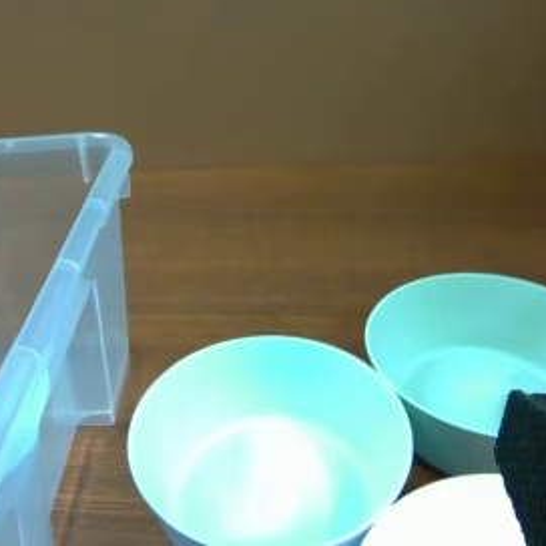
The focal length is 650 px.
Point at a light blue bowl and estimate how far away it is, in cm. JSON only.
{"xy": [271, 432], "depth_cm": 32.7}
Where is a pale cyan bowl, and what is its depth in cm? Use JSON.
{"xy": [480, 336], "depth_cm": 36.5}
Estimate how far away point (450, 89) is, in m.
0.59
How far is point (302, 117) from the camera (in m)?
0.61
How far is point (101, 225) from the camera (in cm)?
28.0
